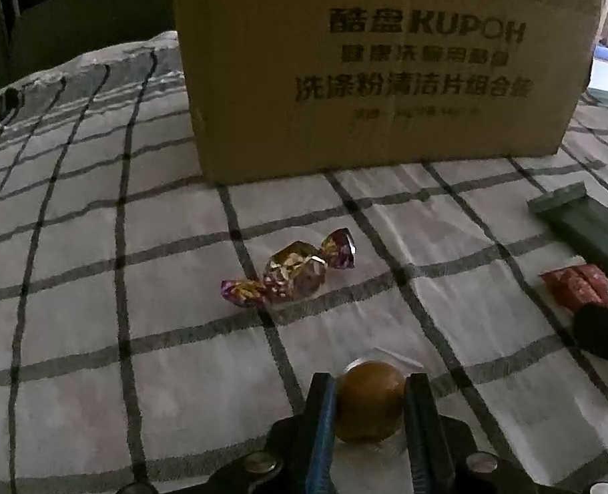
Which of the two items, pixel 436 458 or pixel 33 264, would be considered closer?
pixel 436 458

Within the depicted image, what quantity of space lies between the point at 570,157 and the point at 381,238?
17.0 centimetres

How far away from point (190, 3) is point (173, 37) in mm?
407

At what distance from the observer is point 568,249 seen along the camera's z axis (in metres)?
0.175

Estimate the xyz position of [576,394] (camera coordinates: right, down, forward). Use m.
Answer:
(0.100, 0.054, 0.121)

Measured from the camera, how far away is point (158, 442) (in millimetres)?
122

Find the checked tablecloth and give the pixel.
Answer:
(107, 295)

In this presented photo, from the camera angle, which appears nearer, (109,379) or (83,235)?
(109,379)

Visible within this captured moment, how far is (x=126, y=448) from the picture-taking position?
0.395ft

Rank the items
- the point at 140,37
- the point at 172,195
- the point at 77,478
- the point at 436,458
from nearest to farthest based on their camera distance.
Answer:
1. the point at 436,458
2. the point at 77,478
3. the point at 172,195
4. the point at 140,37

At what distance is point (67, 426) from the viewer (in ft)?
0.413

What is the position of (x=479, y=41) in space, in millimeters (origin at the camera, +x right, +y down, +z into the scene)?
(82, -105, 173)

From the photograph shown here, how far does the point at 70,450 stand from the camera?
11.9cm

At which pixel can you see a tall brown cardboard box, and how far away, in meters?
(388, 49), 0.174 meters

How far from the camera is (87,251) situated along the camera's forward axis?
7.60 inches

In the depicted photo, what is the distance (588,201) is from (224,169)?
7.97 inches

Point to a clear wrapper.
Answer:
[370, 405]

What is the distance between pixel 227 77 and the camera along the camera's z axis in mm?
174

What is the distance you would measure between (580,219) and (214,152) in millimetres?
193

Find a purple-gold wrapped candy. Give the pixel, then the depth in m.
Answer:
(294,268), 0.154 m

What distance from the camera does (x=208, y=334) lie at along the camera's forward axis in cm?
15.3
